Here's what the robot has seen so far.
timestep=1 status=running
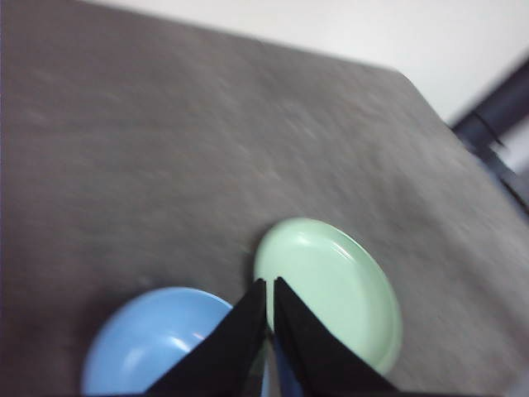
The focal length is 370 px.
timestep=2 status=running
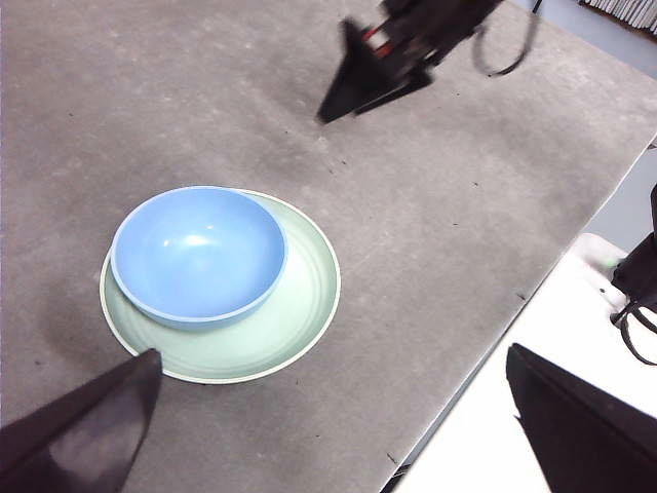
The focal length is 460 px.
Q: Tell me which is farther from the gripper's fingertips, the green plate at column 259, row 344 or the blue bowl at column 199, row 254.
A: The blue bowl.
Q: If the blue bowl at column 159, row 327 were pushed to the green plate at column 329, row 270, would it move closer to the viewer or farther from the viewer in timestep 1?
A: Farther.
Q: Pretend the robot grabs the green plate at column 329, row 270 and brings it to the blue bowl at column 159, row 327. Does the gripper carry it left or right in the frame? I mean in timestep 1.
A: Left.
